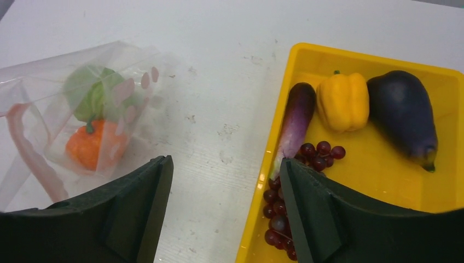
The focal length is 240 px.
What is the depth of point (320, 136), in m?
0.382
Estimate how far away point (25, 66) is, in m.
0.486
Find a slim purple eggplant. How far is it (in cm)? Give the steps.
Position in the image: (300, 106)
Opposite edges: (281, 129), (305, 135)
Size in the image = sqrt((305 - 281)^2 + (135 - 129)^2) = 25 px
Physical size ≈ 3.5 cm
Depth = focal length * physical size / size in the image = 240 * 3.5 / 25 = 33.6 cm
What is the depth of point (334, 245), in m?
0.075
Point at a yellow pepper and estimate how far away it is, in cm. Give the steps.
Position in the image: (342, 95)
Opposite edges: (341, 74), (344, 131)
Size in the image = sqrt((344 - 341)^2 + (131 - 74)^2) = 57 px
Physical size ≈ 8.1 cm
Depth = focal length * physical size / size in the image = 240 * 8.1 / 57 = 34.1 cm
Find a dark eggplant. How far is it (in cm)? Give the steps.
Position in the image: (400, 106)
Opposite edges: (393, 70), (408, 157)
Size in the image = sqrt((408 - 393)^2 + (157 - 70)^2) = 88 px
Physical size ≈ 12.4 cm
Depth = focal length * physical size / size in the image = 240 * 12.4 / 88 = 33.8 cm
